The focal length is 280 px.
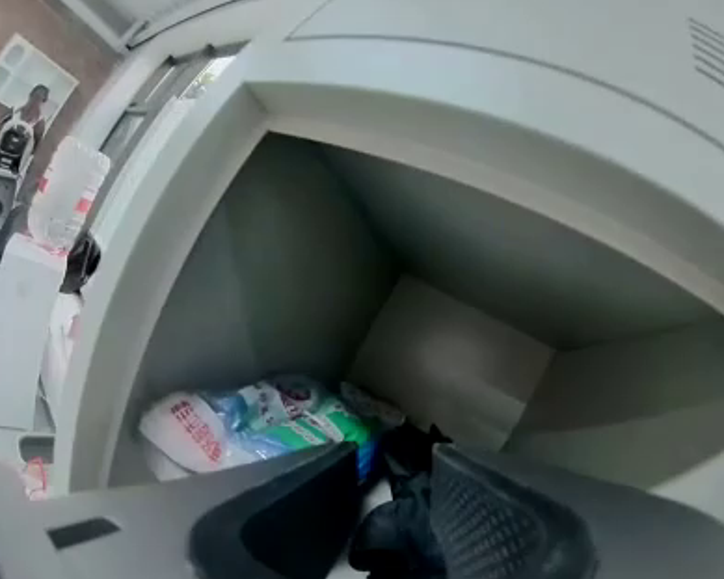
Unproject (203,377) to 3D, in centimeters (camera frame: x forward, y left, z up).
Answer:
(18.0, 11.0, -5.9)

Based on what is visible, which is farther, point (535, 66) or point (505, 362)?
point (505, 362)

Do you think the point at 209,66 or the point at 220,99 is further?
the point at 209,66

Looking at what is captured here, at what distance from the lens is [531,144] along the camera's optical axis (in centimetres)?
6.2

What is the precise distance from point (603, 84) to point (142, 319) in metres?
0.20

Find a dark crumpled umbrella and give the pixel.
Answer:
(386, 548)

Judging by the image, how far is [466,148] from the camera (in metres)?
0.08

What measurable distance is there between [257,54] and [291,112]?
0.156ft

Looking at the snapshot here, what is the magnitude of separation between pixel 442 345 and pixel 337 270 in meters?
0.22

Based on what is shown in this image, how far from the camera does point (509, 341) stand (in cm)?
38.7

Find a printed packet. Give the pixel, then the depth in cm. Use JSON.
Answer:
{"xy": [254, 421], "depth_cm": 17.0}

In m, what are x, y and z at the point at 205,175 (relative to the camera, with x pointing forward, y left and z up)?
(0.119, 0.073, 0.052)

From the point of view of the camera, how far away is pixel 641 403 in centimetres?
13.4

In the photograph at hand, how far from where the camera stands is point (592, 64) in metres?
0.06

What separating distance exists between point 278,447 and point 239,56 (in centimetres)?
22.5

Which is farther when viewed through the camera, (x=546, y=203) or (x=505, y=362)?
(x=505, y=362)

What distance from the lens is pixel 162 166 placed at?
0.12 meters

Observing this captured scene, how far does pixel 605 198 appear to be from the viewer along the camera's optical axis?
0.06m

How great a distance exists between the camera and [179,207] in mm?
117
